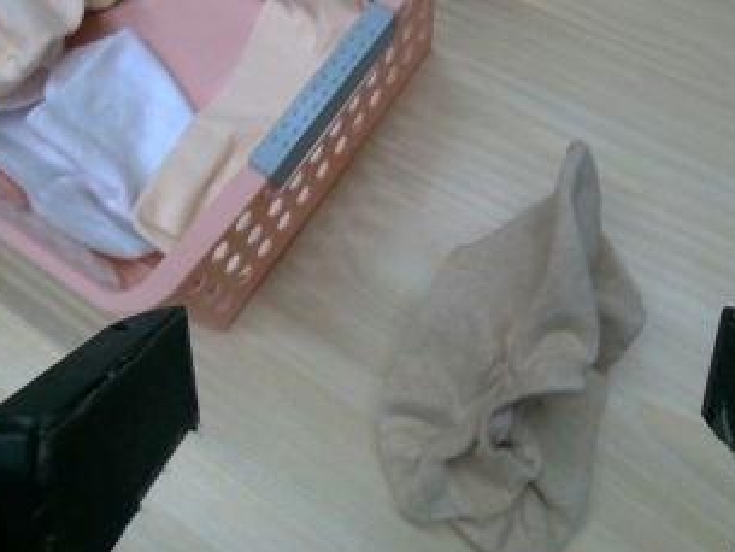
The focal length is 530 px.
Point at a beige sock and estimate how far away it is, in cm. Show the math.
Pixel: (528, 321)
Edges: (421, 314), (603, 370)
Span in pixels = sqrt((603 - 421)**2 + (370 - 314)**2) = 190 px
Actual span ~ 8.5 cm
Depth = focal length * actual span / span in pixels = 530 * 8.5 / 190 = 23.7 cm
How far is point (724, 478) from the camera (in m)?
0.22
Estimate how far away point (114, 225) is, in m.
0.26
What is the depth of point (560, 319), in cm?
22.0
